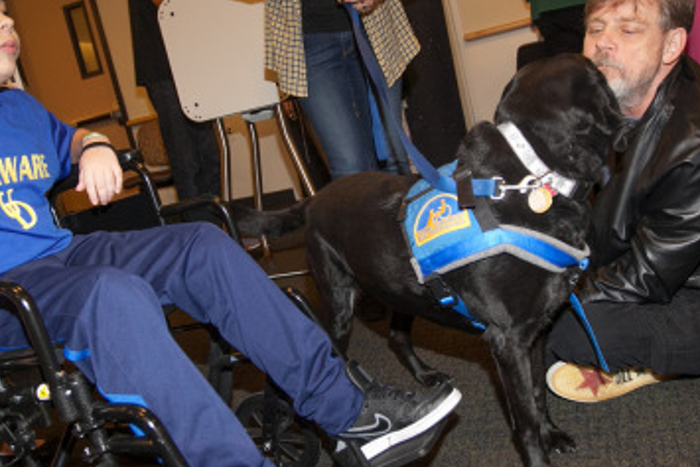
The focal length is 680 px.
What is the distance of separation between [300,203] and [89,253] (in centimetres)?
69

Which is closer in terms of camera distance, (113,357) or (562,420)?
(113,357)

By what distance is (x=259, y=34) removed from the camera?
12.0 feet

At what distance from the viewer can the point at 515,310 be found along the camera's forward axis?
1.59m

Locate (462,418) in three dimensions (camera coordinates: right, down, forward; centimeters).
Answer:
(34, 56, 210)

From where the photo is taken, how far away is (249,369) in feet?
9.46

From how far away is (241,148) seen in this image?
711 cm

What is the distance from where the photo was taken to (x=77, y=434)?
1.25 m

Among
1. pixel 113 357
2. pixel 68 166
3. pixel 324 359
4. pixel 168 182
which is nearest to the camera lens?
pixel 113 357

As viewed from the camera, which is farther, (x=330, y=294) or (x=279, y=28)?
(x=279, y=28)

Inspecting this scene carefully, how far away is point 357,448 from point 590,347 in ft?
2.87

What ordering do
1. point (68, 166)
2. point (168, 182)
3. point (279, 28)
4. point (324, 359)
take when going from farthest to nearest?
point (168, 182)
point (279, 28)
point (68, 166)
point (324, 359)

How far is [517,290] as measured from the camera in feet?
5.18

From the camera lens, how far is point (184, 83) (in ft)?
12.5

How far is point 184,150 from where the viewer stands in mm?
4558

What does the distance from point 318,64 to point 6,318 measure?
1531mm

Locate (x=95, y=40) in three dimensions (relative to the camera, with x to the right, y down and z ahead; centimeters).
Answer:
(-290, -221, 757)

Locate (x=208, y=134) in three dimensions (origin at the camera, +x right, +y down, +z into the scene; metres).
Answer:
(-1.02, -0.71, 4.82)

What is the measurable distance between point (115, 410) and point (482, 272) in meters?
0.83

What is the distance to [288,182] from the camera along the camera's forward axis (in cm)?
729

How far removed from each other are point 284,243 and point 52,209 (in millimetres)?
3355

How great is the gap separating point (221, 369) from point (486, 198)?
0.83 meters
